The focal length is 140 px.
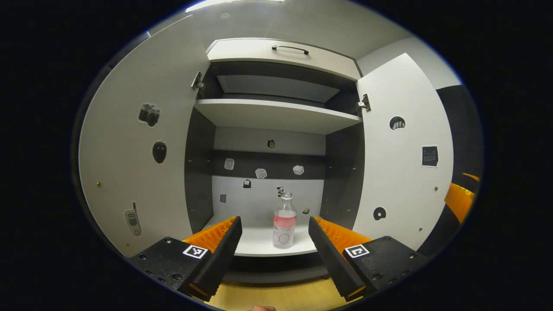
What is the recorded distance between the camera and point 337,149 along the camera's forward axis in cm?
48.9

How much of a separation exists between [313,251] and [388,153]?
1.133 ft

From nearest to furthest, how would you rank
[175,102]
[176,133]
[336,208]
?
[175,102] < [176,133] < [336,208]

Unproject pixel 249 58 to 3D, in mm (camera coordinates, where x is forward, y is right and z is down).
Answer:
(284, -74, -312)

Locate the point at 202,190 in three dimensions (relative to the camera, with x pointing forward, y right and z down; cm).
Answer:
(39.9, -24.4, 12.3)

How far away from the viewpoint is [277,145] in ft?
1.842

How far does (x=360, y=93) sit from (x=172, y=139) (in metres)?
0.510

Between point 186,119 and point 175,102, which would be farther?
point 186,119

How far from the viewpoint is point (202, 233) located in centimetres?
9.2

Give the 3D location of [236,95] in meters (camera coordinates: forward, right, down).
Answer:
(0.544, -0.179, -0.315)

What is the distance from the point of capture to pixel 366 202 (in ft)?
0.938

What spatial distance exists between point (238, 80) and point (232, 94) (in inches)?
5.32

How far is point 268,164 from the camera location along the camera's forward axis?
0.554m

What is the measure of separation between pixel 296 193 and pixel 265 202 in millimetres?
137

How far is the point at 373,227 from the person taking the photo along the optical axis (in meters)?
0.226

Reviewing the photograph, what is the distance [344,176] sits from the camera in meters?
0.424

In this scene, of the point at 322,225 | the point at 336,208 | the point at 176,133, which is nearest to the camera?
the point at 322,225

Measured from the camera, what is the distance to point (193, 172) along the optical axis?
1.080ft

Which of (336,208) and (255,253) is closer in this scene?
(255,253)

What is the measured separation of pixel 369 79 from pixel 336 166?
36.9cm

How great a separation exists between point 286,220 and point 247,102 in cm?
34.5

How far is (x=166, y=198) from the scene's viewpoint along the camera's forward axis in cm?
18.0

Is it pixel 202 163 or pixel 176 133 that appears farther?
pixel 202 163
